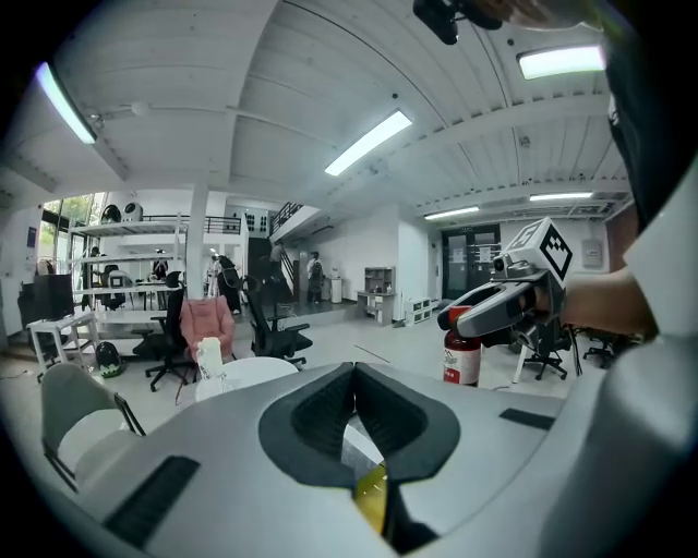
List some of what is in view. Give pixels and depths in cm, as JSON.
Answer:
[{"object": "bottle", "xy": [461, 352], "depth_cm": 16.7}]

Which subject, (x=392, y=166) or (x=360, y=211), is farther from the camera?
(x=360, y=211)

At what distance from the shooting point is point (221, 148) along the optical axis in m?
1.508

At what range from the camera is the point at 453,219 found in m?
4.203

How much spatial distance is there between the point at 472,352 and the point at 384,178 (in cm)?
316.2

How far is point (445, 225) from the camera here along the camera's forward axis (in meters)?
4.553

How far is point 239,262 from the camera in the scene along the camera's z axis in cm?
486.5

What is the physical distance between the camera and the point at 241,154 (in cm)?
174.2

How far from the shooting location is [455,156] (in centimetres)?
183.0

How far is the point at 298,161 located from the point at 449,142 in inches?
83.34

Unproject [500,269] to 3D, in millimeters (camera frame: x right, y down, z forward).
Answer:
(219, -17, 198)

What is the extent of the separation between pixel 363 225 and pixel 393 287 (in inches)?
72.87

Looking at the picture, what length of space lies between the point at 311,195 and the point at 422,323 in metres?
3.741

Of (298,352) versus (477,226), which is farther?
(477,226)

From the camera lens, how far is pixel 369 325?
365.1 centimetres

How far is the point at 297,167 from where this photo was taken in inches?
89.24

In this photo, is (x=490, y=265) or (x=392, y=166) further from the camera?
(x=490, y=265)

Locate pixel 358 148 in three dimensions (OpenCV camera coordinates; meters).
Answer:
(0.054, -1.393, 1.457)
